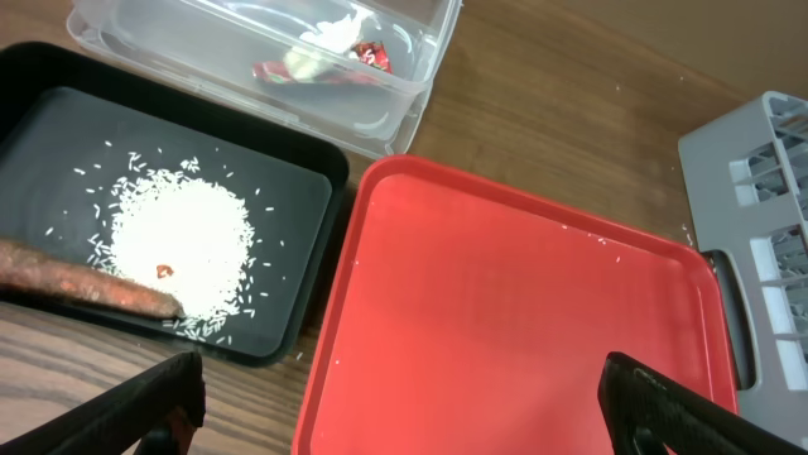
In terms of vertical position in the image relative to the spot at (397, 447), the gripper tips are further up.
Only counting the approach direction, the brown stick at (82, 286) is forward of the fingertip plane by 0.157 m.
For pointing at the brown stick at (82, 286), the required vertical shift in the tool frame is down.
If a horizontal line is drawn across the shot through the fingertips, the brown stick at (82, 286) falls above it.
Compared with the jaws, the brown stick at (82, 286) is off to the left.
